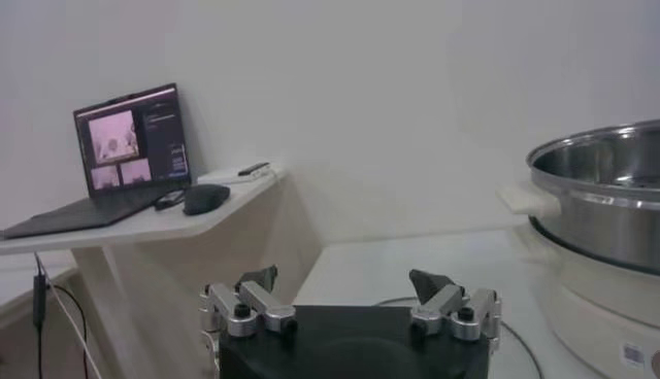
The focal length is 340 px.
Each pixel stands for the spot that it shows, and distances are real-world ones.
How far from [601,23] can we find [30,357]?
1.65m

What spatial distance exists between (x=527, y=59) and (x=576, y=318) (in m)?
0.48

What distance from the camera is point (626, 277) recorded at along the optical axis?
0.29 m

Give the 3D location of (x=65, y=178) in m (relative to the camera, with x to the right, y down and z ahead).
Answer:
(-0.804, -0.037, 1.013)

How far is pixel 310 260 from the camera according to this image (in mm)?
864

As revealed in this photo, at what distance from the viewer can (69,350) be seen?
1093 millimetres

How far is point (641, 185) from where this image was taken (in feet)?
1.39

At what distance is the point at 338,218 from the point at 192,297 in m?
0.54

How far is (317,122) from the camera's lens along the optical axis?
0.77 meters

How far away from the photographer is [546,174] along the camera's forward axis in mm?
339

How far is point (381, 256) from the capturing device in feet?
2.34

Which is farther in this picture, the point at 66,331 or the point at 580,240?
the point at 66,331

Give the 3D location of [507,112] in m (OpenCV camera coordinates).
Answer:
(0.346, -0.153, 0.662)

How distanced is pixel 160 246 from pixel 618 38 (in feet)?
3.82

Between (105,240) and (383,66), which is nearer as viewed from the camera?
(105,240)

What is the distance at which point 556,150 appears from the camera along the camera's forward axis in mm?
446

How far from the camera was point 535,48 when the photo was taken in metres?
0.62

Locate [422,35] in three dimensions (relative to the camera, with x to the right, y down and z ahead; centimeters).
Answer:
(17.9, -30.6, 66.4)

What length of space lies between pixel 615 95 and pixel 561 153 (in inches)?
11.56

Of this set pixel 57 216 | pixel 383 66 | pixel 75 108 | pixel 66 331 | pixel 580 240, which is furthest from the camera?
pixel 66 331

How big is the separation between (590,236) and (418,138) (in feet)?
1.45

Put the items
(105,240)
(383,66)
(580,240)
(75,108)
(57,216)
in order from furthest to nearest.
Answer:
1. (75,108)
2. (57,216)
3. (383,66)
4. (105,240)
5. (580,240)

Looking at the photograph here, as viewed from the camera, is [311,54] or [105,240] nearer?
[105,240]
